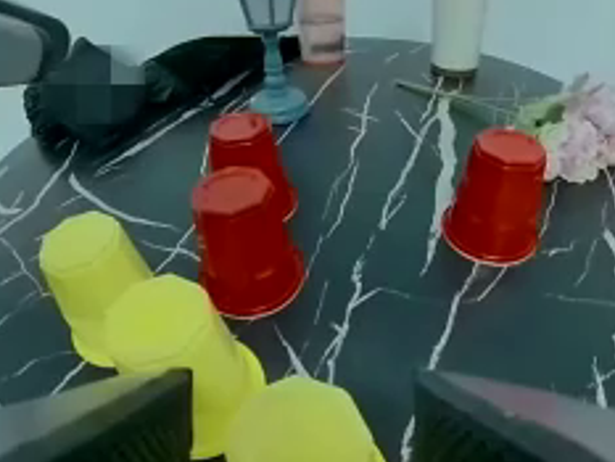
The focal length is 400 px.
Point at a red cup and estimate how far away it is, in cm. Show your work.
Position in the image: (254, 270)
Edge pixels: (213, 172), (269, 312)
Size in the image = sqrt((269 - 213)^2 + (312 - 172)^2) = 151 px
Real size ≈ 9.5 cm
Distance = focal length * real size / size in the image = 400 * 9.5 / 151 = 25.2 cm
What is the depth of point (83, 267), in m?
0.192
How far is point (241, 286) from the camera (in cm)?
23.9
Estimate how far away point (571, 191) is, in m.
0.317
